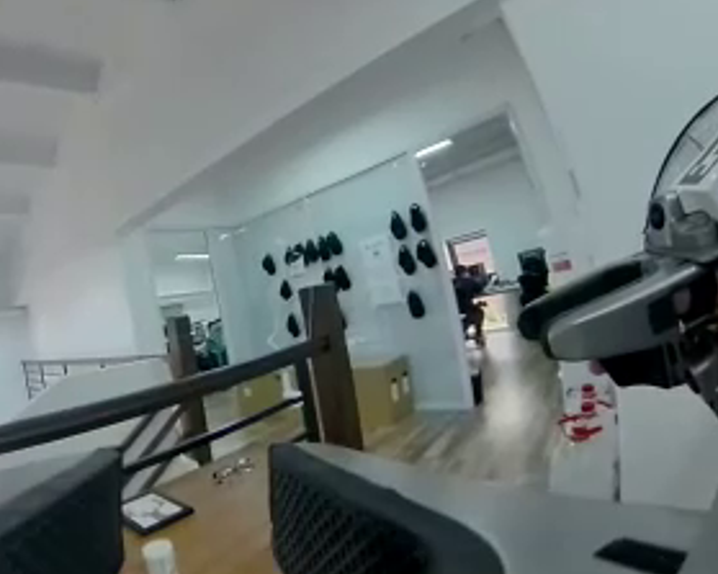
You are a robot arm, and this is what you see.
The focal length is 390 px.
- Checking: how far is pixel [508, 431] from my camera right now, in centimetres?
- 301.3 cm
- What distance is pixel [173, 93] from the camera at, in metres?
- 2.341 m
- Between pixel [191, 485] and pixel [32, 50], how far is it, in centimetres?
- 362.8 cm
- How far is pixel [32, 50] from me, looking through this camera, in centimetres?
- 215.3 cm
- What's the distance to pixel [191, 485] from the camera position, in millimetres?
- 1016 mm
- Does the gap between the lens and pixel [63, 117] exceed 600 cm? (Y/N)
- N
